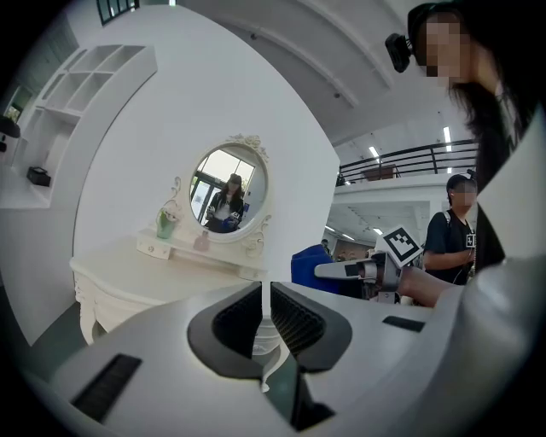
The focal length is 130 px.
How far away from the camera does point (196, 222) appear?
657mm

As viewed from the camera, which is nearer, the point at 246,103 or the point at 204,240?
the point at 204,240

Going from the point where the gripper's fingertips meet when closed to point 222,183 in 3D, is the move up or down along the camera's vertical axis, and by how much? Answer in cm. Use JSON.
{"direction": "up", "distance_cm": 25.7}

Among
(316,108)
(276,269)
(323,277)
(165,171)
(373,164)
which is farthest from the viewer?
(316,108)

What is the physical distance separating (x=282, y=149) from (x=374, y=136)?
5.54 meters

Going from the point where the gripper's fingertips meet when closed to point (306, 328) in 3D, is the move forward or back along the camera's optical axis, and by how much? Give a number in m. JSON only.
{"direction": "back", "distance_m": 0.048}

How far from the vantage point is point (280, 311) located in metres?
0.09

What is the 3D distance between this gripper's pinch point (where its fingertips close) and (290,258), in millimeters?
926

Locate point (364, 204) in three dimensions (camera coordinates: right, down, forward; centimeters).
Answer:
(230.9, -31.7, 276.0)

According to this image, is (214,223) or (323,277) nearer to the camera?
(323,277)

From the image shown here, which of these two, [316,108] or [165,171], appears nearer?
[165,171]

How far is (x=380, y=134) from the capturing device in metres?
3.52

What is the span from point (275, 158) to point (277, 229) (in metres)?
0.50

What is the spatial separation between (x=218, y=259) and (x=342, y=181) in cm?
399.4

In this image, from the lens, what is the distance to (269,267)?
0.89 m

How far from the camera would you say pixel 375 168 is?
2579mm

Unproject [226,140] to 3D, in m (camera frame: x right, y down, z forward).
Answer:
(-0.269, -0.466, 0.689)

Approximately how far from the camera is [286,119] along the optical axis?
0.88 meters

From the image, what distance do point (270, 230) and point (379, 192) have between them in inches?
110.37

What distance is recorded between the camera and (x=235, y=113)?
0.69m

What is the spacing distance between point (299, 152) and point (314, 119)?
0.48 m

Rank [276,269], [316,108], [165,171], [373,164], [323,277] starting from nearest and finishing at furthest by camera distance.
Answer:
[323,277] < [165,171] < [276,269] < [373,164] < [316,108]

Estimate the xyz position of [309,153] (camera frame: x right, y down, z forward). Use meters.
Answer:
(0.327, -0.550, 1.012)

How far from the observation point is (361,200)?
106.65 inches

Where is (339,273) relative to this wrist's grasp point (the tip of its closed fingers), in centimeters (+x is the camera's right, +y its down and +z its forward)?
(10.6, 4.1, 8.1)

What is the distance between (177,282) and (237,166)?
0.71 metres

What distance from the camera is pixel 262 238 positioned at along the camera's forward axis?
33.24 inches
